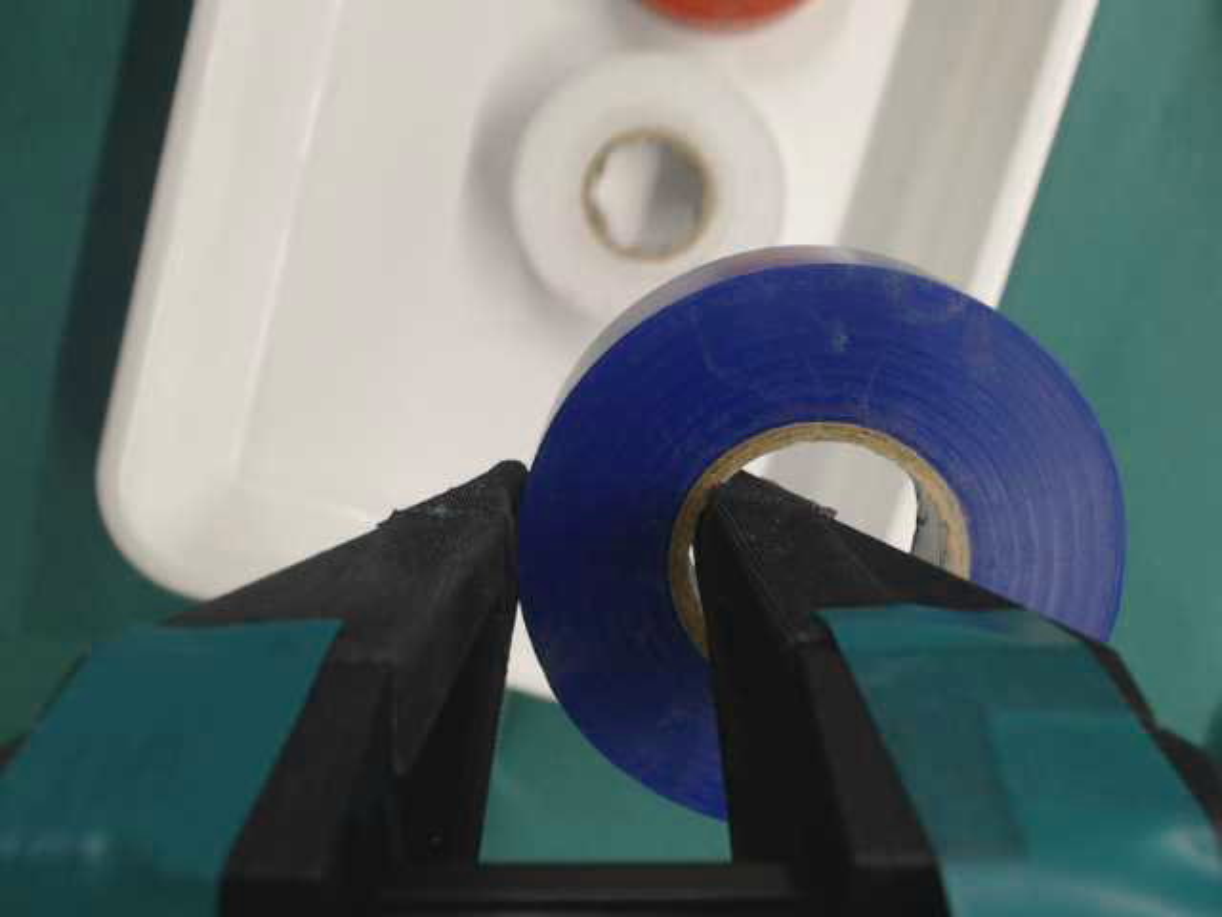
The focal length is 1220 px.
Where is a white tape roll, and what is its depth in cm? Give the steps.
Pixel: (646, 180)
Opposite edges: (518, 230), (761, 119)
Span in the image = √((761 - 518)² + (230 - 119)²) = 267 px
Real span ≈ 7.5 cm
Depth = focal length · real span / span in the image = 1220 · 7.5 / 267 = 34.3 cm
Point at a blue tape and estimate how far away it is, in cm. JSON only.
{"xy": [774, 339], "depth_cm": 13.7}
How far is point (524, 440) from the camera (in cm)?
37.5
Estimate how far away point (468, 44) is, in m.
0.36
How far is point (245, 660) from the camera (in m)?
0.09
